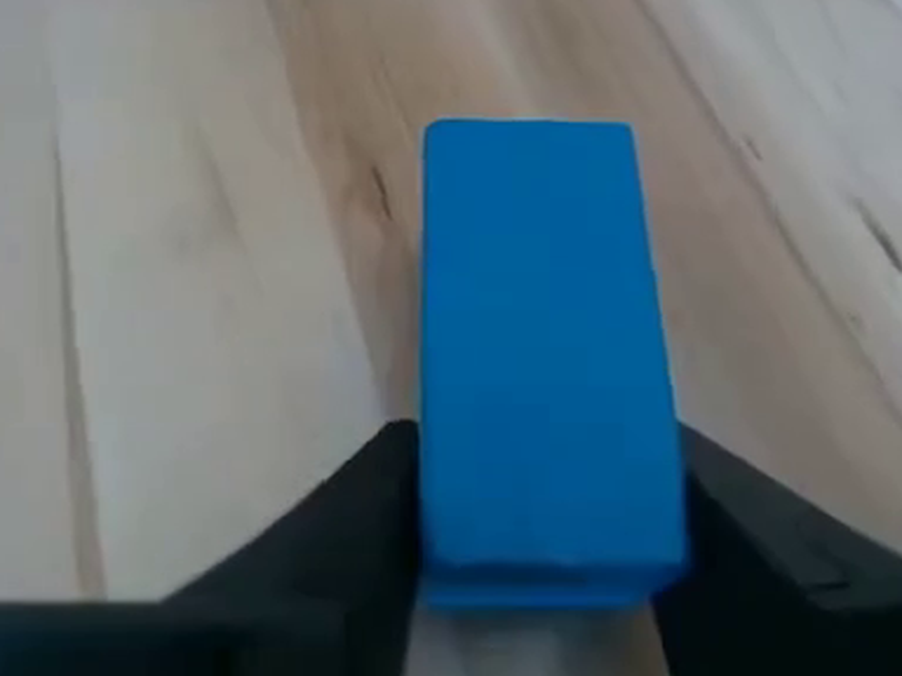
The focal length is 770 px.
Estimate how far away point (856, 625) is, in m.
0.05
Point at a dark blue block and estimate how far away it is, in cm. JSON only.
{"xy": [555, 526], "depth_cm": 8.1}
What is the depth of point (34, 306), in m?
0.12
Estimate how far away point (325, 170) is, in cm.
13.6
